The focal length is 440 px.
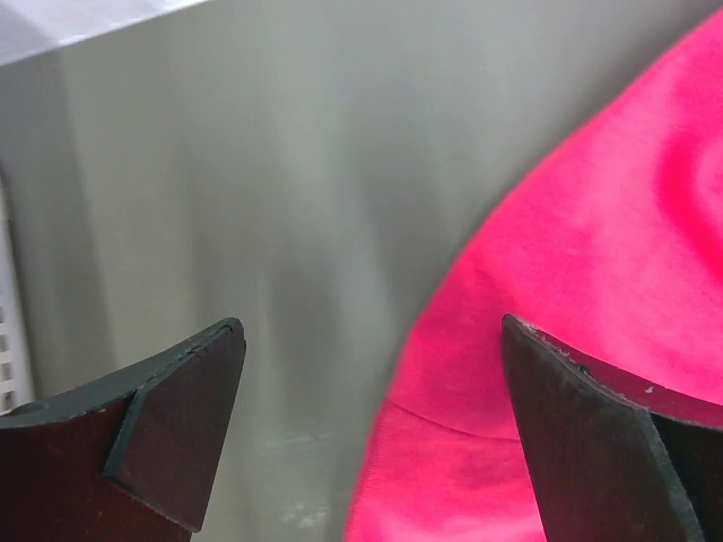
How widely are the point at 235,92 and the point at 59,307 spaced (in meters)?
0.11

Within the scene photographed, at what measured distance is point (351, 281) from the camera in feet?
0.52

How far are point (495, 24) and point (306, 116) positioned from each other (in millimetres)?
74

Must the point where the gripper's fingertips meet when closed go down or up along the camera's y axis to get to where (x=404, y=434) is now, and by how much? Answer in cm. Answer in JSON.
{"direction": "down", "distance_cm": 3.7}

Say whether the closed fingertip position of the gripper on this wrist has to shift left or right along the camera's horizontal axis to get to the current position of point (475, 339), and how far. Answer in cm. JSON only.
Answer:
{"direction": "right", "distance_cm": 3.5}

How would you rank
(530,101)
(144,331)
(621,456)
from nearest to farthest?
(621,456)
(530,101)
(144,331)

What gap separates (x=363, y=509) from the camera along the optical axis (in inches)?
5.99

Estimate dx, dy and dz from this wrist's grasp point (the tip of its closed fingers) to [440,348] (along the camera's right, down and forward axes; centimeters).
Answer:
(2.4, 0.7, 0.2)

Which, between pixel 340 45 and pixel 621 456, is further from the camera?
pixel 340 45

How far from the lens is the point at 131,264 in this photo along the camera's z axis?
0.566 ft

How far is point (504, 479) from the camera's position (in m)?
0.15

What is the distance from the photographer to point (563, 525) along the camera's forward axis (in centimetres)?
10.0

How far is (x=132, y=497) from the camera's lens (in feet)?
0.27

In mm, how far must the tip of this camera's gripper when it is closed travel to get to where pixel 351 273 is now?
22

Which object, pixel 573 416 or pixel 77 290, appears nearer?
pixel 573 416

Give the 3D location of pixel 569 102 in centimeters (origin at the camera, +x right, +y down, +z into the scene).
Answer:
(6.9, -5.8, 14.9)

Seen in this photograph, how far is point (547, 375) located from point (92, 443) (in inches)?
3.81

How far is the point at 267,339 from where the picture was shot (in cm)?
16.4

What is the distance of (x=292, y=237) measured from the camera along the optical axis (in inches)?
6.42

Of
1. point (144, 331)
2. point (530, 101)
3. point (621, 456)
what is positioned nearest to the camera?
point (621, 456)

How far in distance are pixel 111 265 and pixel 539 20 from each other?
18.3 cm

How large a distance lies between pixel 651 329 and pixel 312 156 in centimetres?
12.9

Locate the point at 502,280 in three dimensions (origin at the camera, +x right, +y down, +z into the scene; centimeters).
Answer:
(4.5, 0.3, 14.8)

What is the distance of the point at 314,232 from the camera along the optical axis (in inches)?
6.36

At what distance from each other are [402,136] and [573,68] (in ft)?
0.20

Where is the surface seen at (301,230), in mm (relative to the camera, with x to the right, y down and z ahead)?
(-24, -15, 162)

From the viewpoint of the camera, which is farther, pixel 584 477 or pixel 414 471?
pixel 414 471
